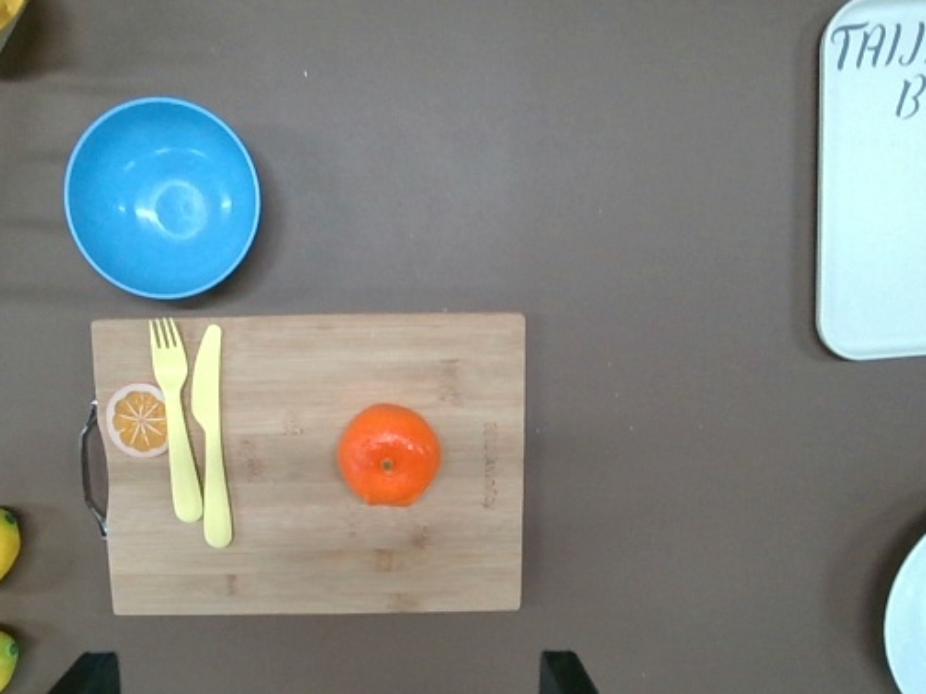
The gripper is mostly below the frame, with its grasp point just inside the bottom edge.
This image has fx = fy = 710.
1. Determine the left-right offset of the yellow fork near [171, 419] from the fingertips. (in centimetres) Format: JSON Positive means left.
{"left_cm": 14.6}
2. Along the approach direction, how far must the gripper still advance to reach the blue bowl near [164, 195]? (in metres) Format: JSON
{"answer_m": 0.374}
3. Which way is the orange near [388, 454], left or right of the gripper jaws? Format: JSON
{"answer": "right"}
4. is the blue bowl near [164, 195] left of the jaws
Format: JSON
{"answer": true}
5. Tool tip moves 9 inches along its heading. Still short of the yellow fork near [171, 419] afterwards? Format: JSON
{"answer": true}
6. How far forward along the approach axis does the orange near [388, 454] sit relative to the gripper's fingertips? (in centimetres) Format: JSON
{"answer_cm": 32.8}
